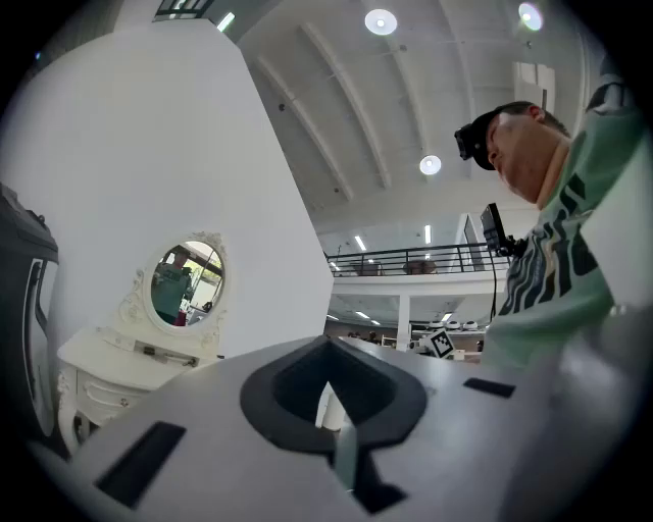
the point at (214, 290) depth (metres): 0.94
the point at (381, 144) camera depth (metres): 3.74
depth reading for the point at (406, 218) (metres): 4.65
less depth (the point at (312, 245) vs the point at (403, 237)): point at (312, 245)
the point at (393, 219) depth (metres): 4.88
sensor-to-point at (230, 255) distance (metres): 1.03
